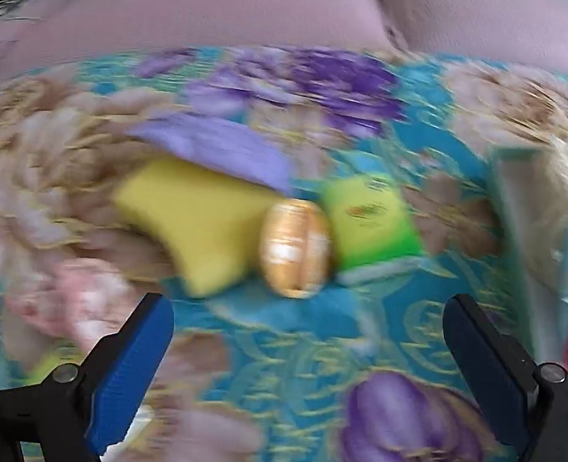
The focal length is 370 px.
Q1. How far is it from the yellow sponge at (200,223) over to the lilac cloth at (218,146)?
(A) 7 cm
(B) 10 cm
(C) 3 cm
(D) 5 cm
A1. (D) 5 cm

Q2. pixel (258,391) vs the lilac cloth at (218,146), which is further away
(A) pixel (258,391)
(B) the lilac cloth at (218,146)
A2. (B) the lilac cloth at (218,146)

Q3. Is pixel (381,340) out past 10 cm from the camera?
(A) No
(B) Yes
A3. (B) Yes

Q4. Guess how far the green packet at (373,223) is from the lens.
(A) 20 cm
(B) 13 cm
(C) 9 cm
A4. (A) 20 cm

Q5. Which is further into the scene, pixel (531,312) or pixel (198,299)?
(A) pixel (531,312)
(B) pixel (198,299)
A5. (B) pixel (198,299)

